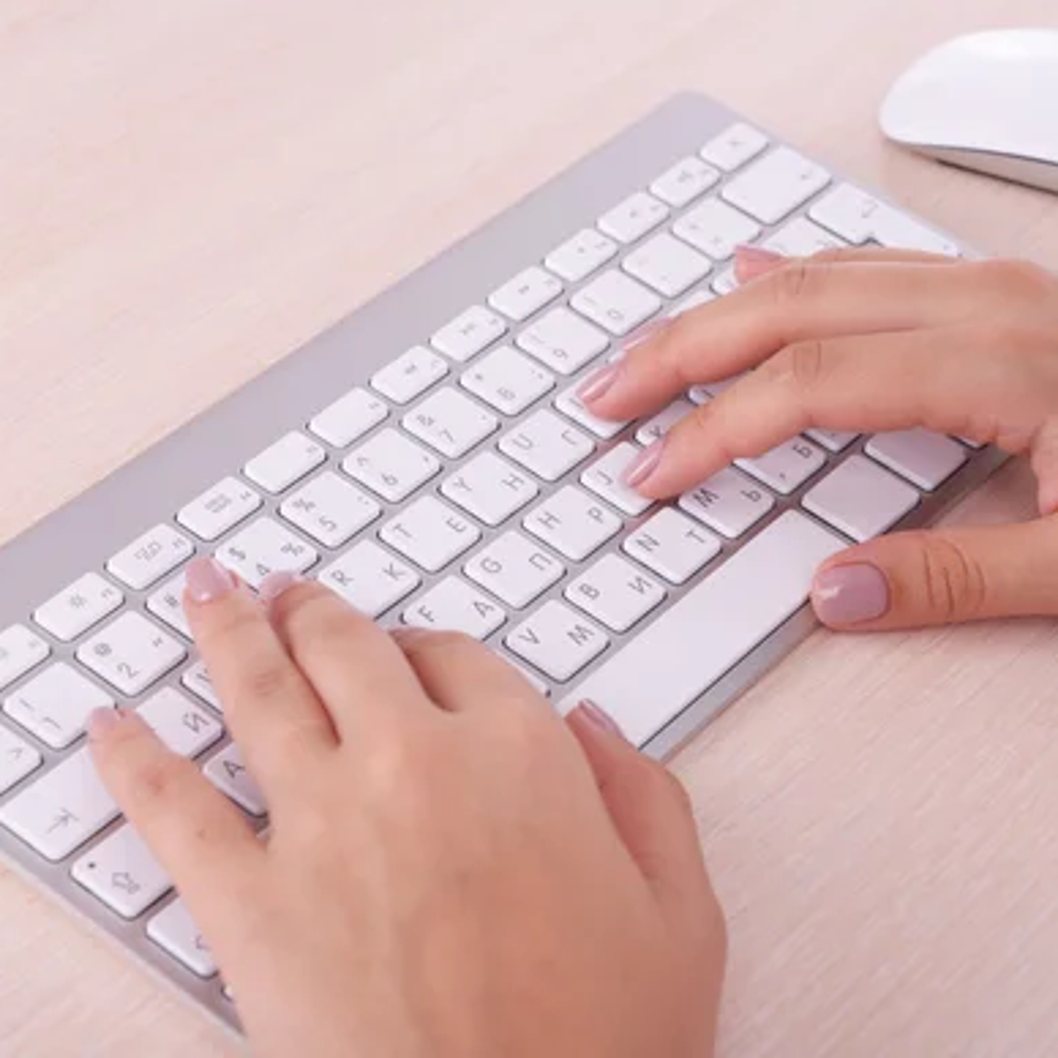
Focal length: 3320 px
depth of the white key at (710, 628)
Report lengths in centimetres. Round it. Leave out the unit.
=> 69
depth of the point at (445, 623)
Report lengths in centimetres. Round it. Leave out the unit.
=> 68
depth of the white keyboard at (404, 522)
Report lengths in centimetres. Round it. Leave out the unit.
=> 69
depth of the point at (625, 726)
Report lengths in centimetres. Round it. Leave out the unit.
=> 67
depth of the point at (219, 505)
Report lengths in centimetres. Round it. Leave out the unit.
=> 70
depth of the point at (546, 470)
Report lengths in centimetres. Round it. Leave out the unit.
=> 71
